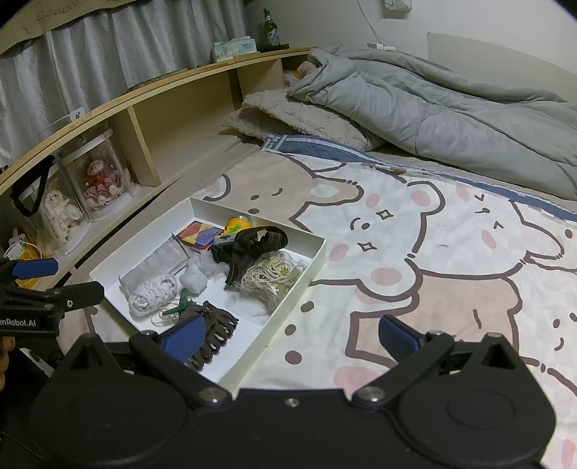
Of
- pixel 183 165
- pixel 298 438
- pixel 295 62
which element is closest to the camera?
pixel 298 438

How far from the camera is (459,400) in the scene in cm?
4.4

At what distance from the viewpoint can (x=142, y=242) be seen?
0.473 m

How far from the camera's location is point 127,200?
680mm

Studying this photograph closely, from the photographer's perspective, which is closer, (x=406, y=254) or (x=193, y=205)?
(x=406, y=254)

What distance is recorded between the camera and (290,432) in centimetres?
4.3

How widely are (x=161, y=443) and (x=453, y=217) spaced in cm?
55.6

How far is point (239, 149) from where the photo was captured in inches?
34.69

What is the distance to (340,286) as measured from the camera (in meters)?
0.391

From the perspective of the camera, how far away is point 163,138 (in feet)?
2.999

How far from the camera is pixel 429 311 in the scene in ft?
1.076

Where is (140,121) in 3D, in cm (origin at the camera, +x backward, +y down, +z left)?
(-80.7, -41.1, 52.9)

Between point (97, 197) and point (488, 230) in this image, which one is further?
point (97, 197)

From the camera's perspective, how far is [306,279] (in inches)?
15.20

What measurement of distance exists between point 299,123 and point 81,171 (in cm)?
65.8

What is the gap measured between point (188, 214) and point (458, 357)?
570 millimetres

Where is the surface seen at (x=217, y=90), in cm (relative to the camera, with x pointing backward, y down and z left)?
(-107.3, -65.3, 32.3)

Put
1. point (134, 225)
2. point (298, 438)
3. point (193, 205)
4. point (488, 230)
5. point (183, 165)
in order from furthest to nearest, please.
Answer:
1. point (183, 165)
2. point (134, 225)
3. point (193, 205)
4. point (488, 230)
5. point (298, 438)

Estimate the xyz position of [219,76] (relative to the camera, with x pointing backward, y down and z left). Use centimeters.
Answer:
(-105.1, -71.8, 31.4)

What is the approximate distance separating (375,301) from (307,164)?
1.458ft

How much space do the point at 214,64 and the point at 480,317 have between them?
94.8 centimetres

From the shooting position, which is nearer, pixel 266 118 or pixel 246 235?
pixel 246 235

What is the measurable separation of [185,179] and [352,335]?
648 mm
